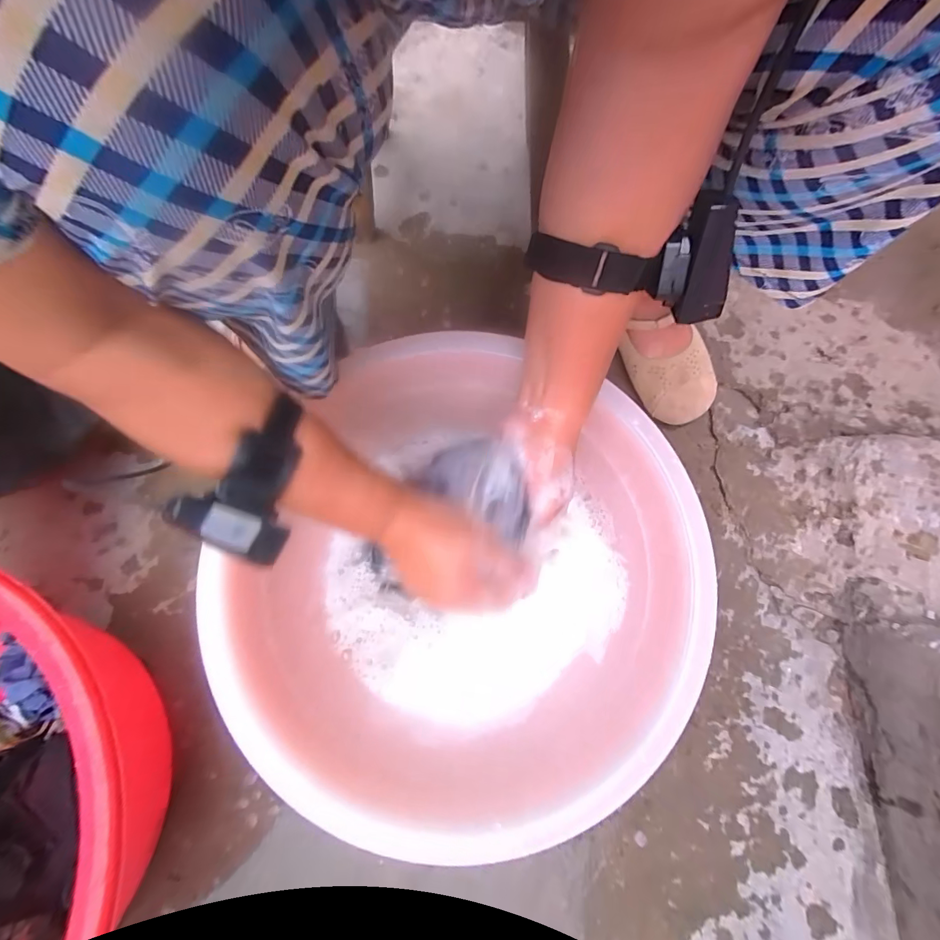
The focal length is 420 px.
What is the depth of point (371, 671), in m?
0.32
